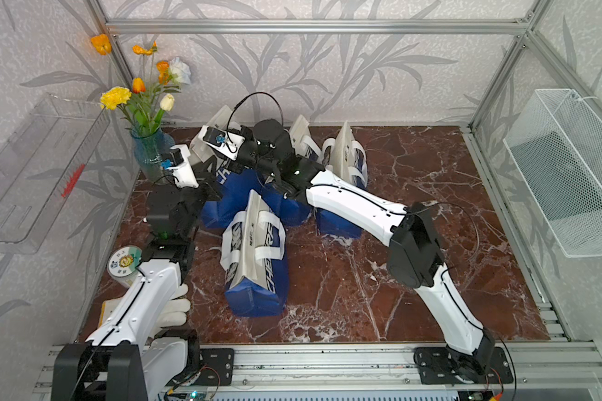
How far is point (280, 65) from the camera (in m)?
1.090
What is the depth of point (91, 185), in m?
0.942
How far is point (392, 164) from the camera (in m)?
1.126
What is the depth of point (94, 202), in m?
0.945
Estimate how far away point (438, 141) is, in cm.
119.0
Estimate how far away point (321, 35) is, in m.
1.015
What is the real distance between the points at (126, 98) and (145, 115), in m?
0.111
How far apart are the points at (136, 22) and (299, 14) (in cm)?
46.2
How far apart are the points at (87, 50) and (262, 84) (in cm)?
50.4
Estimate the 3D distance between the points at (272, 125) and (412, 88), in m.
0.695
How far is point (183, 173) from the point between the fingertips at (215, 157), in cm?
11.6
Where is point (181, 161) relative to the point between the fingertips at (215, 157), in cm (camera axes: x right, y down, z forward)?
-4.3, 0.6, -11.0
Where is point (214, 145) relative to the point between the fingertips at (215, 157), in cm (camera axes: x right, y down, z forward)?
2.7, -2.5, -12.6
